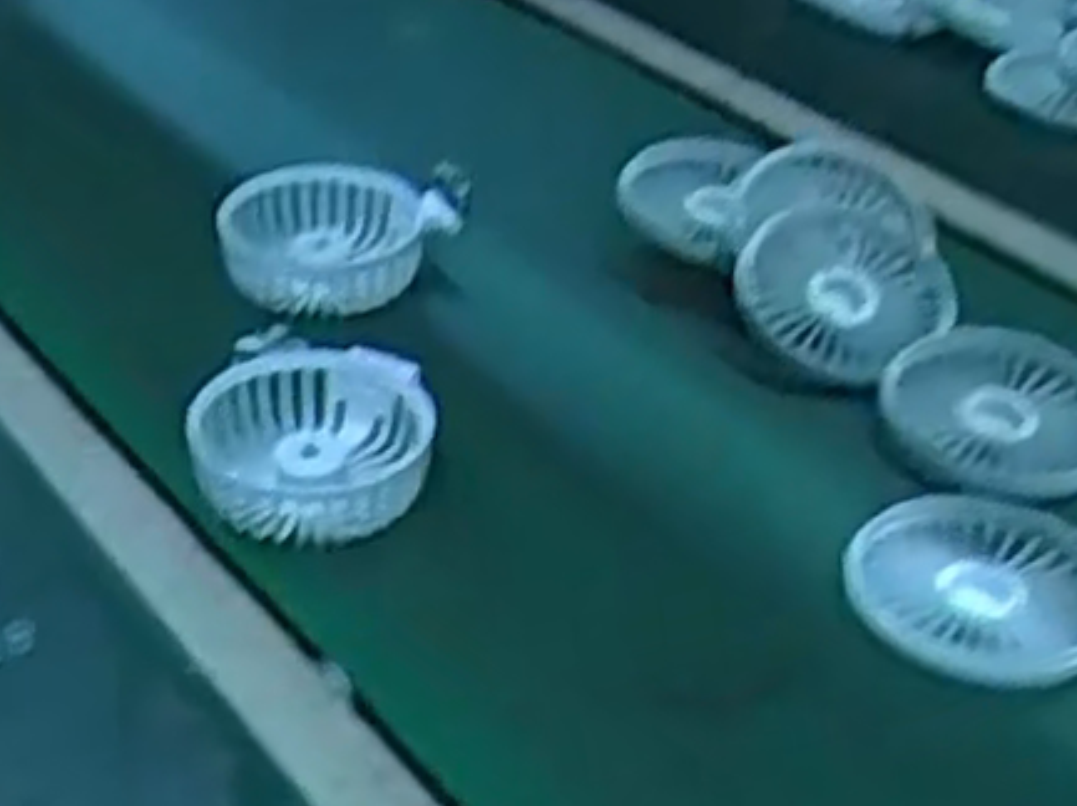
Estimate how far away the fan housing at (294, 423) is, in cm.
67.6
